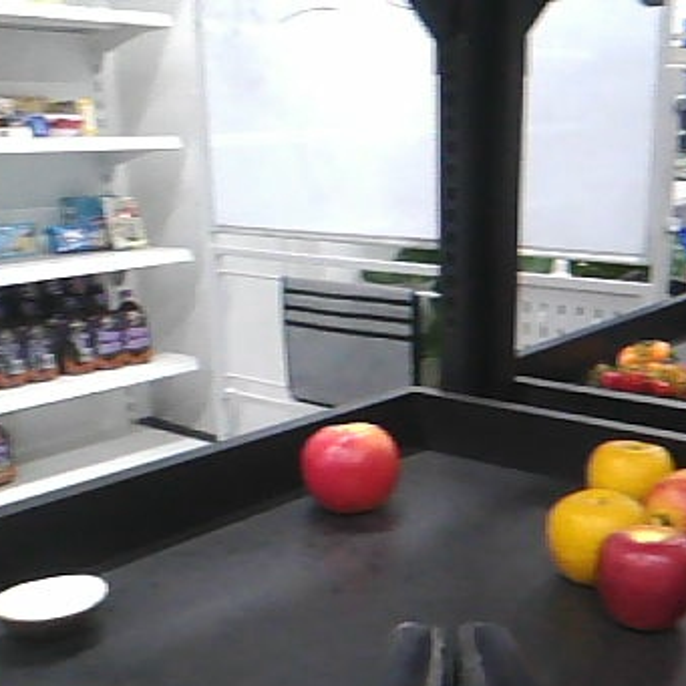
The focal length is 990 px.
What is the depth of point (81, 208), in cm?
282.2
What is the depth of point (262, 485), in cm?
101.4
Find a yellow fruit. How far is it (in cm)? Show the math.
Pixel: (588, 513)
Endpoints: (556, 563), (617, 491)
Size in pixels = √((617 - 556)² + (563 - 491)²) = 94 px
Real size ≈ 8.1 cm
Distance from the camera = focal length × real size / size in pixels = 990 × 8.1 / 94 = 85.3 cm
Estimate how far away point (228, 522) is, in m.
0.969
